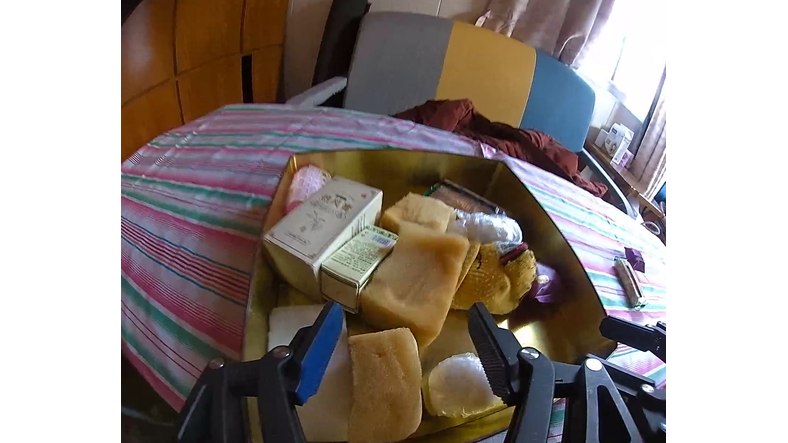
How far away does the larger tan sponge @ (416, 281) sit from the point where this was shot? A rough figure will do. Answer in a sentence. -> That's 6 in.
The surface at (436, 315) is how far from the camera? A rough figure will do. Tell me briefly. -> Maybe 5 in.
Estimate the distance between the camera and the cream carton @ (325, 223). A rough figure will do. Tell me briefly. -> Roughly 7 in.
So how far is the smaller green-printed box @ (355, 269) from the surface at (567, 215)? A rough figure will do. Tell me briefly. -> Just about 15 in.
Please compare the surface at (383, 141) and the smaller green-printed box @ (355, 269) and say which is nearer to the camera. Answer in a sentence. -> The nearer one is the smaller green-printed box @ (355, 269).
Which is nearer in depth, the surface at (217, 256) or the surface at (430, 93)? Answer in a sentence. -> Pretty sure it's the surface at (217, 256).
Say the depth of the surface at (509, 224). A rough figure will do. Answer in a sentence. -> The camera is 8 in from the surface at (509, 224).
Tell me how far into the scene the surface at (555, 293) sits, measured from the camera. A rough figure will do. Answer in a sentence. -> The surface at (555, 293) sits about 7 in away.
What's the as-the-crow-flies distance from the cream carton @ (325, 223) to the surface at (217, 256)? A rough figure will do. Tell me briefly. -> Somewhere around 5 in.
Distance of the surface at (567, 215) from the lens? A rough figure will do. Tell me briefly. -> Depth: 13 in.
